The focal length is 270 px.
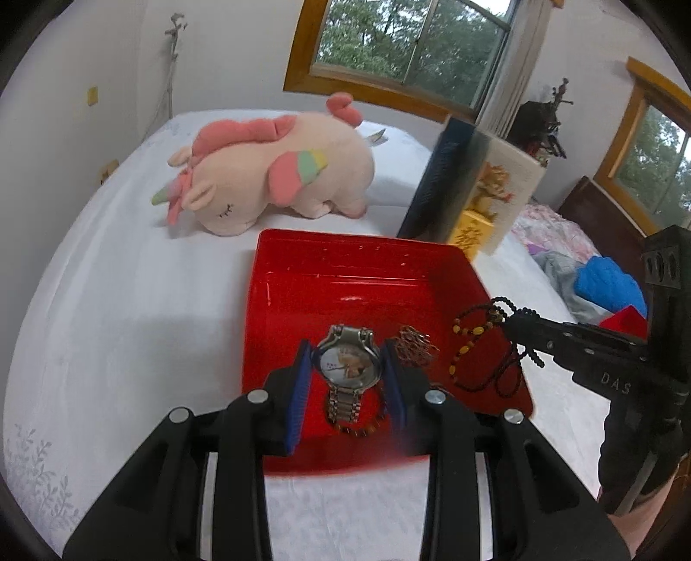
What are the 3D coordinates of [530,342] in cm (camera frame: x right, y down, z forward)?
(12.2, 3.9, 14.2)

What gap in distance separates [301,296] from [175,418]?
24.2cm

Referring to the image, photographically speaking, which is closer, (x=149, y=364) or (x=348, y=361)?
(x=348, y=361)

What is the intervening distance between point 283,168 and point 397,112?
5.661 ft

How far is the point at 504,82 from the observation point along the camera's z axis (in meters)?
1.272

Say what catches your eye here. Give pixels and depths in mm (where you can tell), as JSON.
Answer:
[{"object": "silver wristwatch", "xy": [347, 365], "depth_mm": 112}, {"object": "red tray", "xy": [354, 281], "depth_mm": 335}, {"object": "pink plush unicorn", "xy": [268, 172], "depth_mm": 281}, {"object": "brown bead bracelet", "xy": [362, 424]}]

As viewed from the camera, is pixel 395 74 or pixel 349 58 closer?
pixel 349 58

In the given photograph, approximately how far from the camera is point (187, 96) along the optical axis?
1.073 m

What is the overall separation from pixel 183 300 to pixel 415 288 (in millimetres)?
292

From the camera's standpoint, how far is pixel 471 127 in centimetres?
27.9

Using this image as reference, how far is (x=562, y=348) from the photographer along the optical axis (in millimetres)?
117

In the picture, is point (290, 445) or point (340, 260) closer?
point (290, 445)

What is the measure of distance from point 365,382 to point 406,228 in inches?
11.93

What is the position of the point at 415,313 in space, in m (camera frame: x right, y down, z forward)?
(0.085, 0.037, 0.322)

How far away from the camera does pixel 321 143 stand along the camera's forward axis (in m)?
0.306

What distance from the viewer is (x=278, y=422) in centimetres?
7.1

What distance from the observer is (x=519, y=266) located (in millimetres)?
465

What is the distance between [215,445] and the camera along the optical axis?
0.064 metres
